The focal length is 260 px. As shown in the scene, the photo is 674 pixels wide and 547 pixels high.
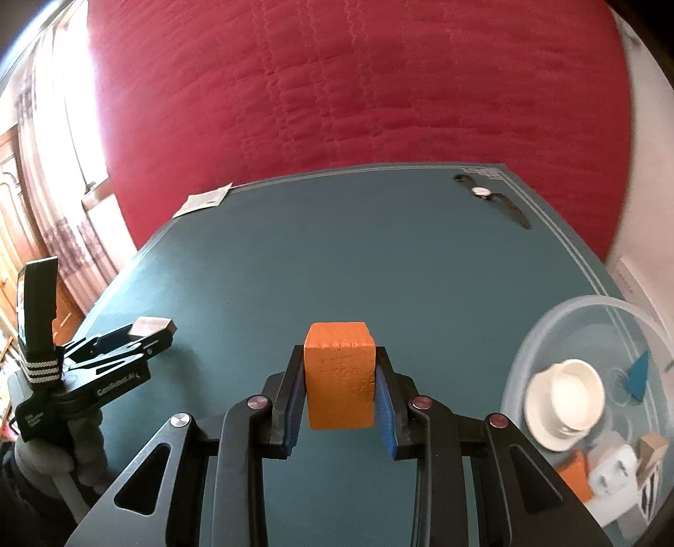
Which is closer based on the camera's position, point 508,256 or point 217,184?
point 508,256

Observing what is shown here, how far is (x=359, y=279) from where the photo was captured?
0.247 m

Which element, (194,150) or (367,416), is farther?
(194,150)

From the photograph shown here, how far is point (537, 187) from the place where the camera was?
0.450 meters

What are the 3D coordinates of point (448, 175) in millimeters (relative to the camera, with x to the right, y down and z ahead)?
(205, -202, 414)

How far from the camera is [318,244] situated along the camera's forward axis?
0.305 meters

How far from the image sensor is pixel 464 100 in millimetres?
382

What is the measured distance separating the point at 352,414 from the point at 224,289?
0.733 ft

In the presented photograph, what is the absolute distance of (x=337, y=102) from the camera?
17.38 inches

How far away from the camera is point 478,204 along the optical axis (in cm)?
32.4

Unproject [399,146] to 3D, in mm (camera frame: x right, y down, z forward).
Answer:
(131, -293, 481)

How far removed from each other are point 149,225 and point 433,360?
3.069ft

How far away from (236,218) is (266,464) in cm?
39.0

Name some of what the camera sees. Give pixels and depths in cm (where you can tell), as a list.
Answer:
- orange block (339, 375): 10.0 cm
- clear bin (548, 333)

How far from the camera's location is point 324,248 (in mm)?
297

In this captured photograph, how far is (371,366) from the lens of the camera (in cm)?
10.0

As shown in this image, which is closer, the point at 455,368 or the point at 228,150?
the point at 455,368

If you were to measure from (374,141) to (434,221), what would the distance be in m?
0.292
